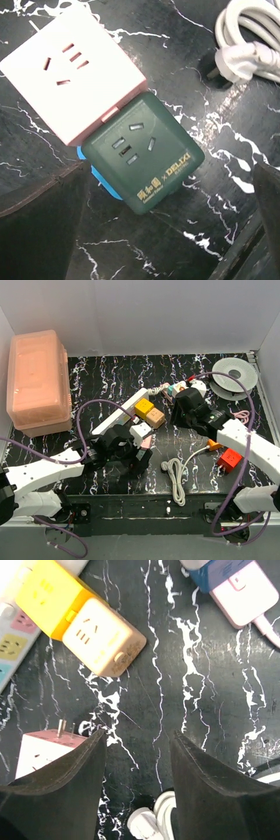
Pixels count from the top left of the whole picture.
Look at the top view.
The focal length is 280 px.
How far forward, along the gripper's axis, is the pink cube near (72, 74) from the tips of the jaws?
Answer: 40 mm
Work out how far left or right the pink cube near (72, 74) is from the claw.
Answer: left 54 mm
